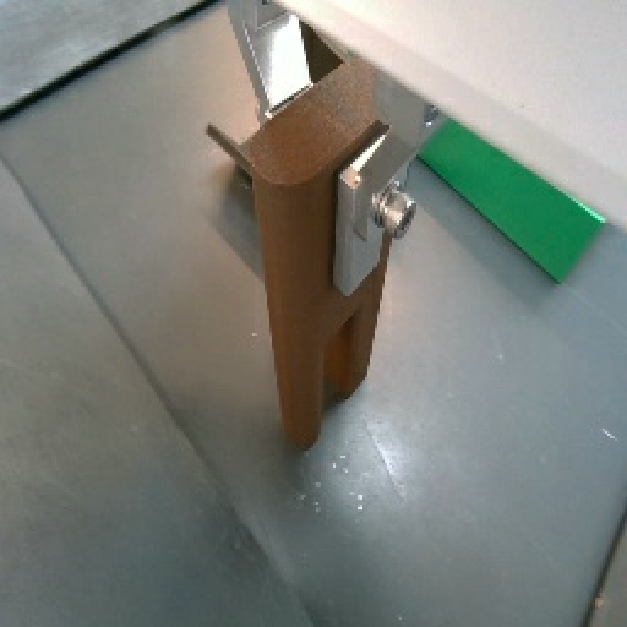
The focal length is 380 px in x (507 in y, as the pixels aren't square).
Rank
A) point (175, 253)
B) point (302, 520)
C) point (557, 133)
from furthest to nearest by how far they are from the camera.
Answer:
point (175, 253) > point (302, 520) > point (557, 133)

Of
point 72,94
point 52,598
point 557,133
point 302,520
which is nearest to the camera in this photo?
point 557,133

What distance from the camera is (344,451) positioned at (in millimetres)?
227

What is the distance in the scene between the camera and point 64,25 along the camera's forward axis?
1.171 feet

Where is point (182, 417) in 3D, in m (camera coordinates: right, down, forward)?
(-0.075, 0.048, 0.232)

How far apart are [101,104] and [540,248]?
0.388 m

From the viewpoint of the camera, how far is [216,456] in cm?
22.4

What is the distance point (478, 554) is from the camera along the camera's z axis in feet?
0.674

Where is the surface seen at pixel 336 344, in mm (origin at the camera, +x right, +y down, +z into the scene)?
(17, 13, 211)

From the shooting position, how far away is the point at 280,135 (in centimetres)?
11.6

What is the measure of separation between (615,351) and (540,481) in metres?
0.100

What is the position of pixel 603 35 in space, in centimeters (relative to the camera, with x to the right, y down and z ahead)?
(4.4, -3.1, 5.7)

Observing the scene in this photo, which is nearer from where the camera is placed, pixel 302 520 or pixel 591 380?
pixel 302 520

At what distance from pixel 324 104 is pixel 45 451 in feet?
0.517

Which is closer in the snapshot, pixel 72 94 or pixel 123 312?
pixel 123 312

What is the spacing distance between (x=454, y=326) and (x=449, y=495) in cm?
8.8

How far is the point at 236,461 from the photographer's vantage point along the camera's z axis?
0.223 m

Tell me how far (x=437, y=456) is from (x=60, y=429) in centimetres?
20.0

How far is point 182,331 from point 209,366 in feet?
0.093

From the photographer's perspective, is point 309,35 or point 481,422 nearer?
point 481,422

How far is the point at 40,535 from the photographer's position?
0.465 feet

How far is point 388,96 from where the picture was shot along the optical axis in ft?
0.335

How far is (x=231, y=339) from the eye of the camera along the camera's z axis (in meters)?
0.256
